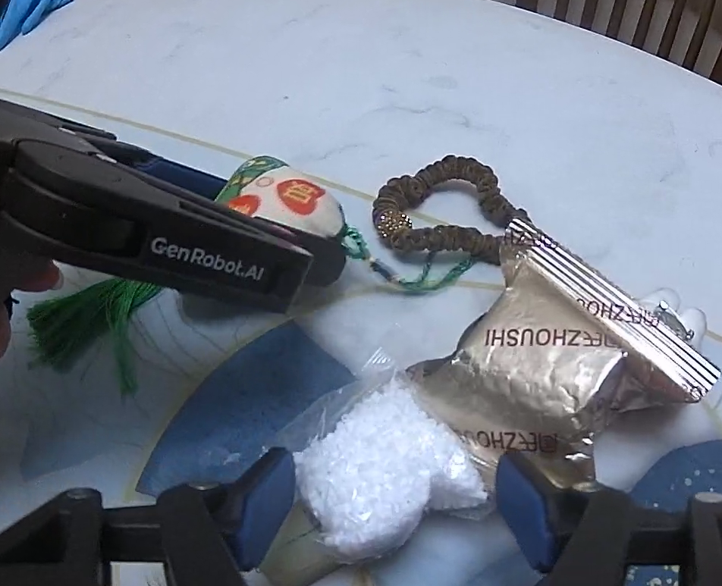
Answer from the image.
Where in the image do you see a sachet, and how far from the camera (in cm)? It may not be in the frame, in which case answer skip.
(289, 203), 22.1 centimetres
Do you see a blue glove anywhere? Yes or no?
Yes.
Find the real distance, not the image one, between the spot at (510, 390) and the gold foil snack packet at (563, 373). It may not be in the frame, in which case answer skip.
Roughly 1.7 centimetres in a straight line.
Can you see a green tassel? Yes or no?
Yes.
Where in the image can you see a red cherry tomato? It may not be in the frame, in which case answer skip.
skip
